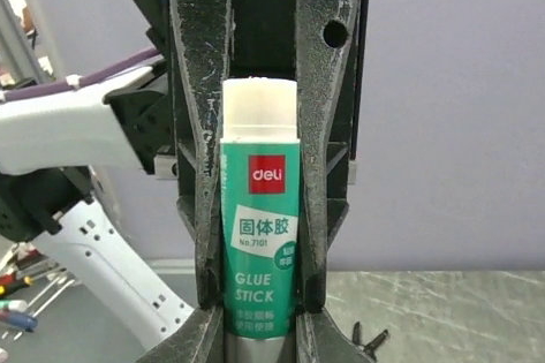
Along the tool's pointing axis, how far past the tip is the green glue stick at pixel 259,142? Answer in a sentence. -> The axial distance from the jaws to the green glue stick at pixel 259,142 is 1.0 centimetres.
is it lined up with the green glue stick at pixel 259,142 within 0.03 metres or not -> Nope
